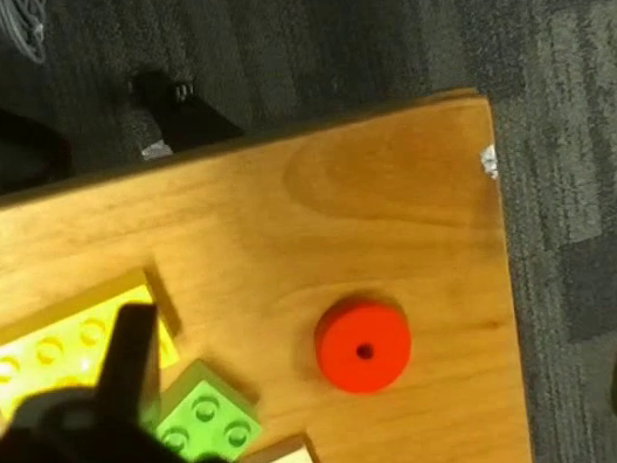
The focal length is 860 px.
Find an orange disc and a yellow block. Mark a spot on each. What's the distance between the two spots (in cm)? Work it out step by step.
Orange disc: pixel (364, 338), depth: about 32.0 cm
Yellow block: pixel (42, 356), depth: about 29.3 cm
Difference across the image: about 11.4 cm
Depth difference = 32.0 - 29.3 = 2.7 cm
Straight-line distance = sqrt(difference across the image^2 + depth difference^2) = sqrt(11.4^2 + 2.7^2) = 11.7 cm
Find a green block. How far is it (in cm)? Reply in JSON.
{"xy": [208, 426], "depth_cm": 30.8}
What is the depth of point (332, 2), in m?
1.185
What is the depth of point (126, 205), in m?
0.302
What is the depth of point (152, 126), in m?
1.199
